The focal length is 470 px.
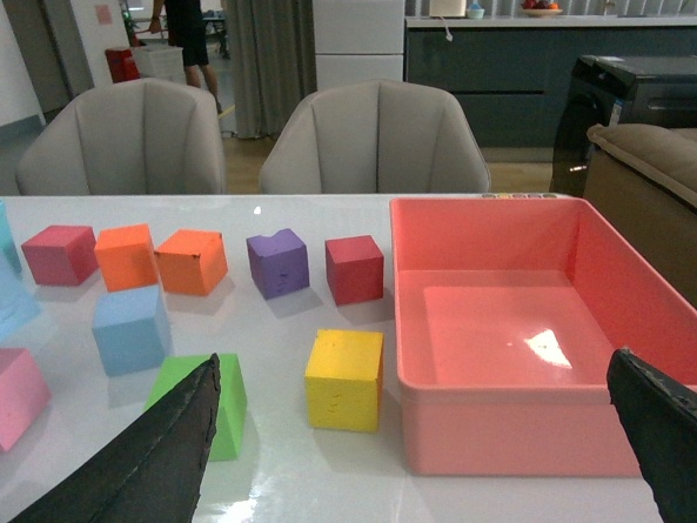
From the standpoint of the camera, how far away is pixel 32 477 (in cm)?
37.5

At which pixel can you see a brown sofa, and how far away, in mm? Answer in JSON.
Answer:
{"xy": [668, 185], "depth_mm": 1215}

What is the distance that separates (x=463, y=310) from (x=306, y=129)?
626mm

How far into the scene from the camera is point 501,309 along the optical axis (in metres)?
0.548

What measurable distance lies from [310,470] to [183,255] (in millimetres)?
308

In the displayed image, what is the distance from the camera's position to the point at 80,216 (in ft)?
2.733

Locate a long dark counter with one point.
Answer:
(509, 85)

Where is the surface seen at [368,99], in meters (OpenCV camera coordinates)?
(0.045, -0.364, 1.048)

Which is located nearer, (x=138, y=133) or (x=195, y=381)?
(x=195, y=381)

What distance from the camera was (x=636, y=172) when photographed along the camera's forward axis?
53.73 inches

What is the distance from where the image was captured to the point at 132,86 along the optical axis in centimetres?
111.2

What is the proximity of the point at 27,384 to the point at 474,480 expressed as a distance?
38.9 centimetres

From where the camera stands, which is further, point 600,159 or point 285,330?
point 600,159

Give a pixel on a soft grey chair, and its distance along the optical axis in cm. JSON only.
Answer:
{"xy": [121, 139], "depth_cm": 109.9}

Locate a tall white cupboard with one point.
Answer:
(357,27)

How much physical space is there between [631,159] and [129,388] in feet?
4.813

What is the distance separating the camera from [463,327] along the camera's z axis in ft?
1.716

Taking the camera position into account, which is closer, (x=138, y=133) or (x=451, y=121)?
(x=451, y=121)

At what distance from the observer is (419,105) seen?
3.368 feet

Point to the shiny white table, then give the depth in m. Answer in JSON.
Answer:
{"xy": [321, 477], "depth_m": 0.368}

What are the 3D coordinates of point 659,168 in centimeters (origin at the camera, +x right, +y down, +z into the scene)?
(85.3, -25.4, 125.4)

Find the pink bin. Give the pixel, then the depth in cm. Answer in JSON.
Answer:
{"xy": [509, 431], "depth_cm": 32.5}

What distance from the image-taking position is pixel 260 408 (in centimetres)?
43.1
